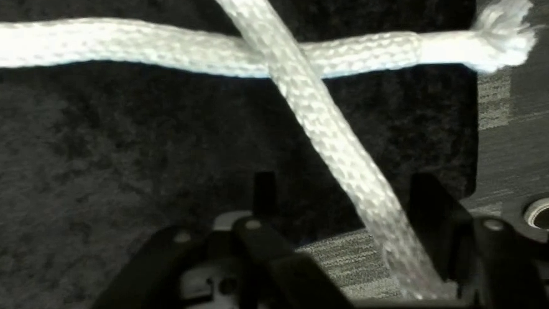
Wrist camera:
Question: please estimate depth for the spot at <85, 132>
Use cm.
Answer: Its depth is about 17.2 cm.

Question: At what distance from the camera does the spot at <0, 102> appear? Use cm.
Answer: About 16.1 cm from the camera.

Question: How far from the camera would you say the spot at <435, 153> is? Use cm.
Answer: 19.7 cm from the camera.

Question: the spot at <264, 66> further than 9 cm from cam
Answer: Yes.

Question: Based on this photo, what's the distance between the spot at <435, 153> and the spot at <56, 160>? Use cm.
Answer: Straight line: 15.5 cm.

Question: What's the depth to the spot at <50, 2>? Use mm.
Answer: About 151 mm from the camera.

